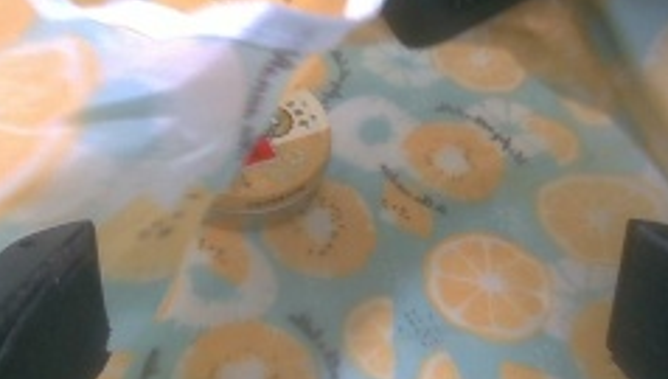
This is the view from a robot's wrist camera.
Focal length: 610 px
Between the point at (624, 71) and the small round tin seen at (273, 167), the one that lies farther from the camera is the small round tin seen at (273, 167).
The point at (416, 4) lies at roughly 0.146 m from the camera.
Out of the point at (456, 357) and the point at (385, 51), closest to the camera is the point at (456, 357).
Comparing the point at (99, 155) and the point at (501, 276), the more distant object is the point at (501, 276).
